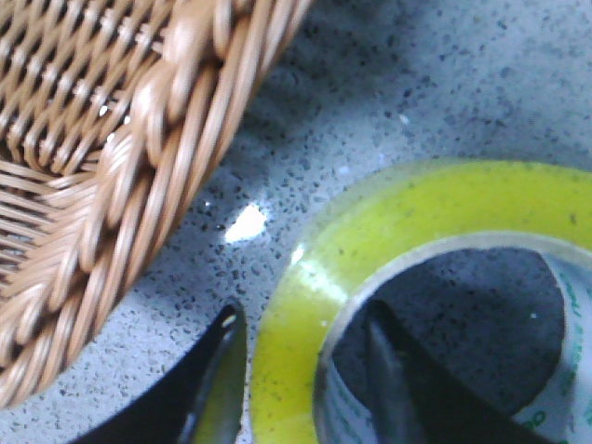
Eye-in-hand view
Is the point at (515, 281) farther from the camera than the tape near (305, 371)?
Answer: Yep.
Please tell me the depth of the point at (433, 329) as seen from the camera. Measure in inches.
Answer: 6.0in.
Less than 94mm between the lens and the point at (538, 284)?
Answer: Nope.
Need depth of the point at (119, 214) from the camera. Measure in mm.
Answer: 88mm.
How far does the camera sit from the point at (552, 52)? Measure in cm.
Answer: 13.8cm.
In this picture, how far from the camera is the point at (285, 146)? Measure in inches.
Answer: 5.9in.
